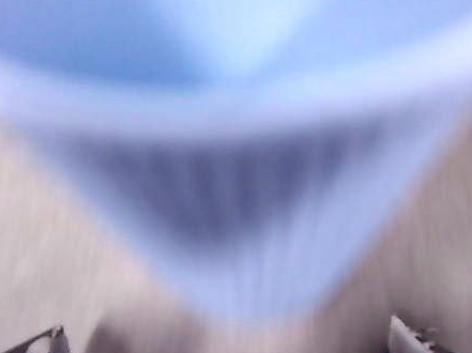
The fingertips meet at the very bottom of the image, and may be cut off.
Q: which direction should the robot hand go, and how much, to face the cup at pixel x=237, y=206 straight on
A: Right by 0.1 centimeters and up by 4.3 centimeters.
